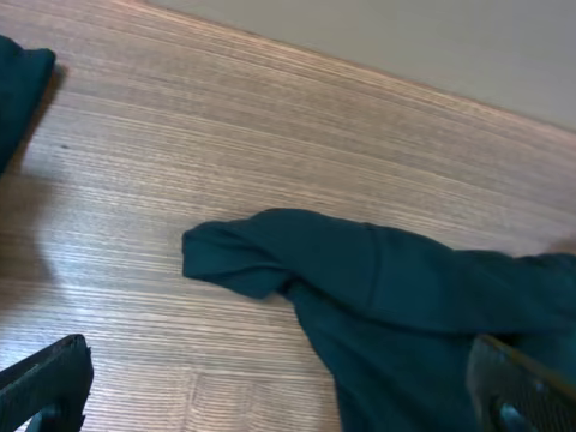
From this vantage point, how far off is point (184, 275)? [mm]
262

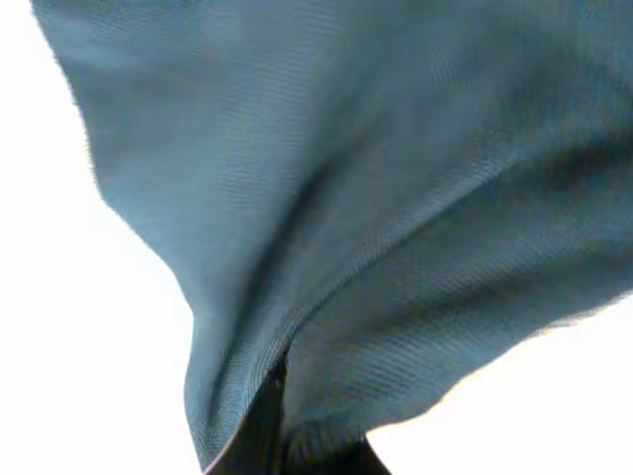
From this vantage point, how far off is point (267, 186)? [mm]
122

